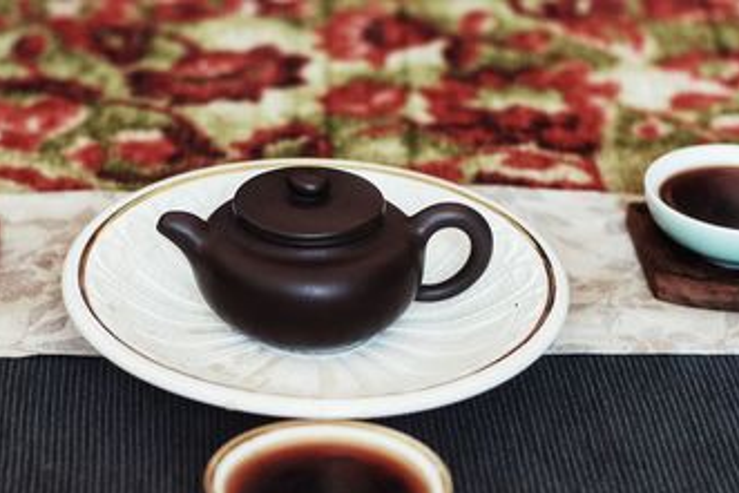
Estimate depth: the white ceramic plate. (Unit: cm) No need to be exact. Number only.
79
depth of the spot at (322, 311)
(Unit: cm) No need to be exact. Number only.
78
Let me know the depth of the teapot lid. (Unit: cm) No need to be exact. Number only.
78
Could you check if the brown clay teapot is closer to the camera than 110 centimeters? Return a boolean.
true
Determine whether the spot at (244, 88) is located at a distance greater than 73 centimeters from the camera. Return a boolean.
true
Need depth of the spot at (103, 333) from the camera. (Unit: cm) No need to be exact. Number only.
79
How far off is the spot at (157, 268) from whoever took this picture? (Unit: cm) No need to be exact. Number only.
86
